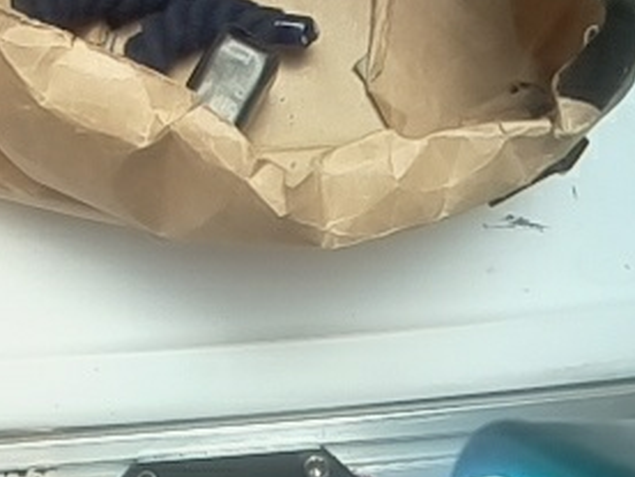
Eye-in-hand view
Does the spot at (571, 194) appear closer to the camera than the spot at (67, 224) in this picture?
No.
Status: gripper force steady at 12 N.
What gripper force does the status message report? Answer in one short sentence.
The reported gripper force is 12 N.
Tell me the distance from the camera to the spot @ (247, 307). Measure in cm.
28.5 cm.
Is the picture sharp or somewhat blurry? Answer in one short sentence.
The picture is somewhat blurry.
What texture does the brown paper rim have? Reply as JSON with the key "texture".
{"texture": "crumpled"}
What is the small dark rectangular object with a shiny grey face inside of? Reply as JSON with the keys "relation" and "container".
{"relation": "in", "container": "brown paper bag"}
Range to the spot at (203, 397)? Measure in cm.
28.0 cm.
